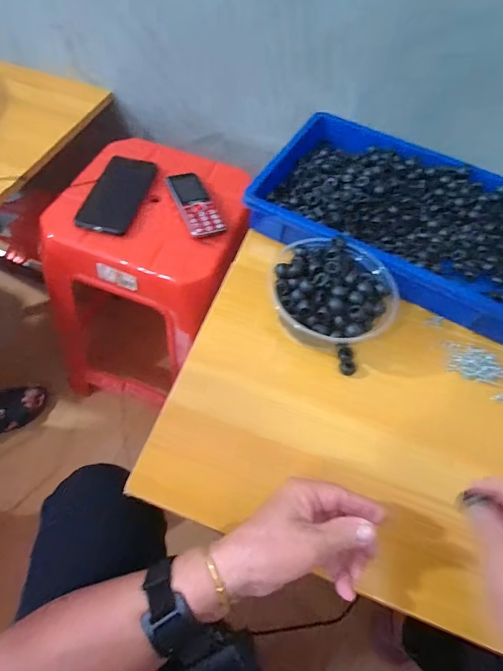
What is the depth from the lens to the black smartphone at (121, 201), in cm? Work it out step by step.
Edges: (135, 159), (96, 232)
Real size across the line of sight ≈ 12.5 cm
Size in pixels = sqrt((135 - 96)^2 + (232 - 159)^2) = 83 px
Focal length ≈ 390 px
Distance from the camera = focal length * real size / size in pixels = 390 * 12.5 / 83 = 58.7 cm
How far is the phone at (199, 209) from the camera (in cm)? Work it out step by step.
Edges: (180, 174), (211, 236)
Real size across the line of sight ≈ 10.4 cm
Size in pixels = sqrt((211 - 180)^2 + (236 - 174)^2) = 69 px
Distance from the camera = focal length * real size / size in pixels = 390 * 10.4 / 69 = 58.8 cm
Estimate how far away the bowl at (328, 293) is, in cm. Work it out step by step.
Edges: (273, 296), (399, 296)
Real size across the line of sight ≈ 14.0 cm
Size in pixels = 399 - 273 = 126 px
Distance from the camera = focal length * real size / size in pixels = 390 * 14.0 / 126 = 43.3 cm
